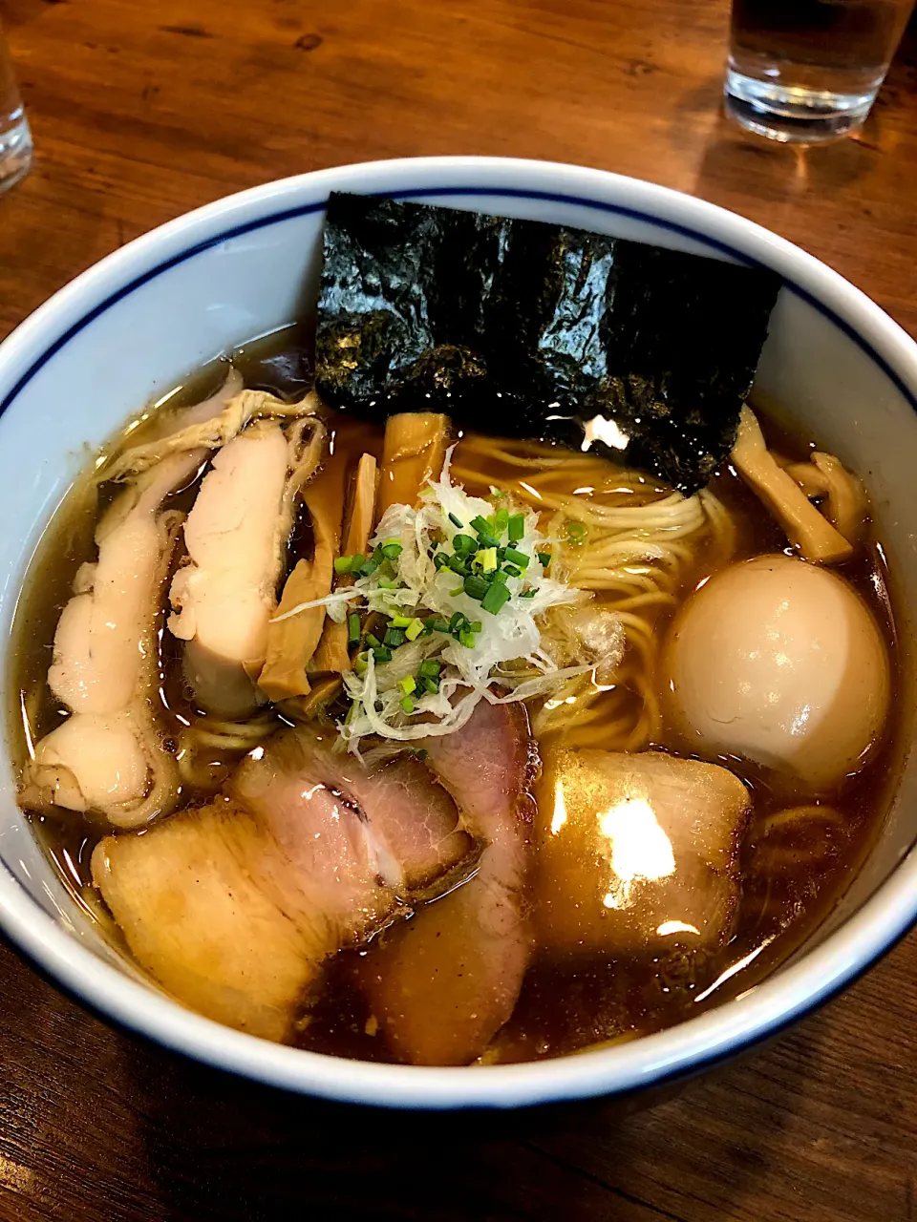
<question>Estimate the shredded white scallion at <443, 601>'s real width, not how big it looks in the image. Report lengths in cm. Just the number.</question>
<answer>5.0</answer>
<question>Give an estimate of the overall length of the nori seaweed sheet at <540, 332>. Report lengths in cm. Just the number.</question>
<answer>9.6</answer>
<question>So which is further, the nori seaweed sheet at <540, 332> or the shredded white scallion at <443, 601>?</question>
<answer>nori seaweed sheet</answer>
<question>Guess how far the chashu pork slice at <276, 875> is from the lens. Report lengths in cm. Just the number.</question>
<answer>25.1</answer>
